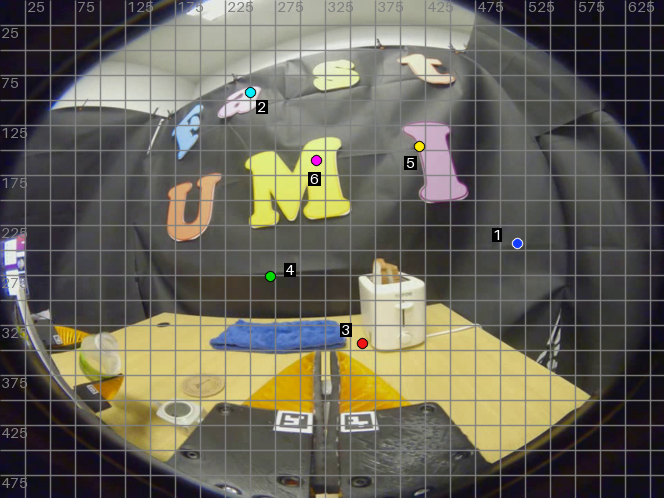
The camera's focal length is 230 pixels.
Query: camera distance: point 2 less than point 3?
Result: No
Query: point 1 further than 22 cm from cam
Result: Yes
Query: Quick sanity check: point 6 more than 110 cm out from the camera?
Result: No
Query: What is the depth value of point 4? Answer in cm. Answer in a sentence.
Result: Relative to the camera, point 4 sits at a depth of 69 cm.
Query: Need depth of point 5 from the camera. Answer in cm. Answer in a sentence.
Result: From the lens, point 5 is about 58 cm away.
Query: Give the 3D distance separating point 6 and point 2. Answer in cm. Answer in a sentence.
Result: Point 6 and point 2 are 69 cm apart.
